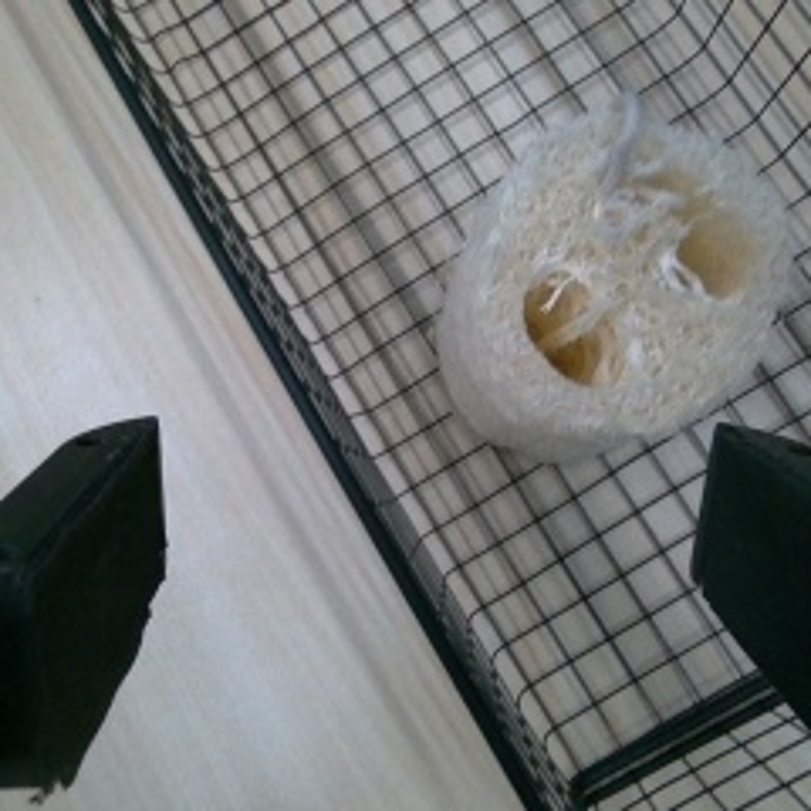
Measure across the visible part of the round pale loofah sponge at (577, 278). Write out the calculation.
True size ~ 5.9 cm
Endpoints: (474, 225), (751, 367)
Size in pixels = sqrt((751 - 474)**2 + (367 - 225)**2) = 311 px
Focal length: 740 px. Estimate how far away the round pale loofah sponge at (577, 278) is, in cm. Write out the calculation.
Depth = focal length * true size / size in pixels = 740 * 5.9 / 311 = 14.0 cm
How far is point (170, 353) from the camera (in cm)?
23.2
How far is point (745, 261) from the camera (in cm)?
13.6
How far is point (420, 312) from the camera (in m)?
0.222
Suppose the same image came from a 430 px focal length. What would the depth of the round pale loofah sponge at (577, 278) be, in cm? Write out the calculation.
Depth = focal length * true size / size in pixels = 430 * 5.9 / 311 = 8.2 cm
